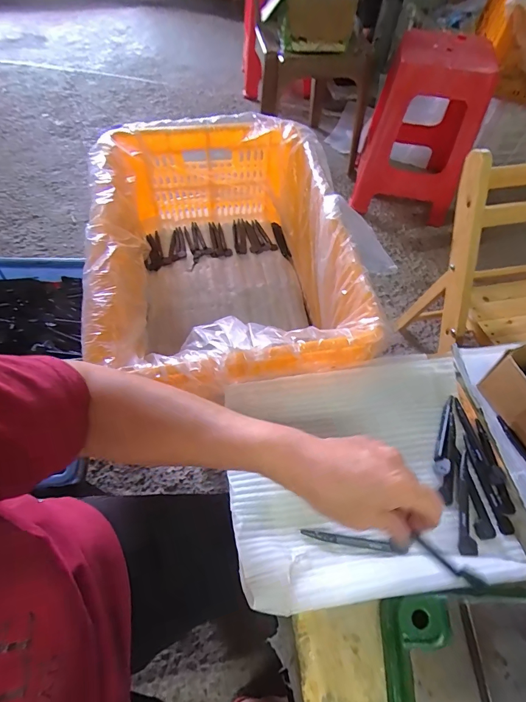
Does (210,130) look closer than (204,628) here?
Yes

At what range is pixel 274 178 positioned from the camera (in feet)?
2.319

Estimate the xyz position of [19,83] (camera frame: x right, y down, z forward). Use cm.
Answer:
(-96.8, -106.5, 148.8)

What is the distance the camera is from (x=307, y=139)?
623 mm

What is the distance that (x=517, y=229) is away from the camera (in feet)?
4.032

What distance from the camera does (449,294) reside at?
32.88 inches

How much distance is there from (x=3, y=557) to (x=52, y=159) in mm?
1578

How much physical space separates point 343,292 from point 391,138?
2.935ft

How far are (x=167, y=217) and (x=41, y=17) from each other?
1.260 m

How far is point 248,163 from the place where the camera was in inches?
27.30

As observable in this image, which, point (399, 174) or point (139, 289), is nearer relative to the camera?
point (139, 289)

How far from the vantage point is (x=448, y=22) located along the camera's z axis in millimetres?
1326

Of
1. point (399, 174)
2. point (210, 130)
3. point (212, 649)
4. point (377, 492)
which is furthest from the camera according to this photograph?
point (399, 174)

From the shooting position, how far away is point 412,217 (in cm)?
132.1

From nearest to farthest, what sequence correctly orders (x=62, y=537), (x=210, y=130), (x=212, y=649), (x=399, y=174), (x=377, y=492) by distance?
(x=377, y=492) → (x=62, y=537) → (x=210, y=130) → (x=212, y=649) → (x=399, y=174)

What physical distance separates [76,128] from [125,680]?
176.6 centimetres

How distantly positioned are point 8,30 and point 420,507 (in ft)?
7.351

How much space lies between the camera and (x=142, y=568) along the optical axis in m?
0.378

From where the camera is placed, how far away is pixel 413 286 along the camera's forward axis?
1214 millimetres

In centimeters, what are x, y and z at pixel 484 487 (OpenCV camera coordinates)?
(22.2, 13.7, 37.5)

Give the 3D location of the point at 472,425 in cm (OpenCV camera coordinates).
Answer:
(23.4, 8.3, 41.9)

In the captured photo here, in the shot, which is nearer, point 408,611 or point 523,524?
point 408,611

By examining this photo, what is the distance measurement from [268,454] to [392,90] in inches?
45.56
